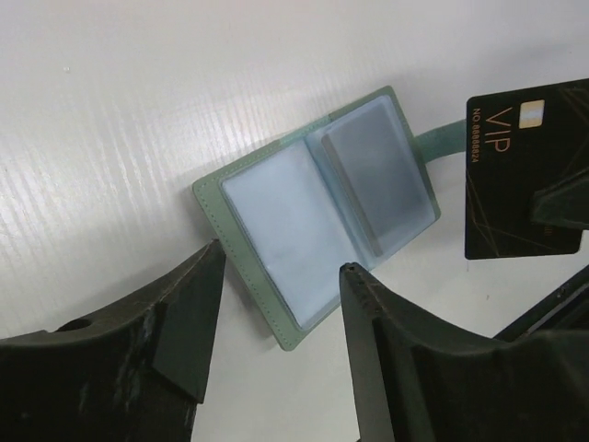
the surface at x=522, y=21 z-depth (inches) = 12.5
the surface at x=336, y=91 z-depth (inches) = 9.0
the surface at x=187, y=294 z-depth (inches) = 4.2
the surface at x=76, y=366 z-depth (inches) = 2.1
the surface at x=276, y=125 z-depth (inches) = 8.3
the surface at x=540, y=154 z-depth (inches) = 6.3
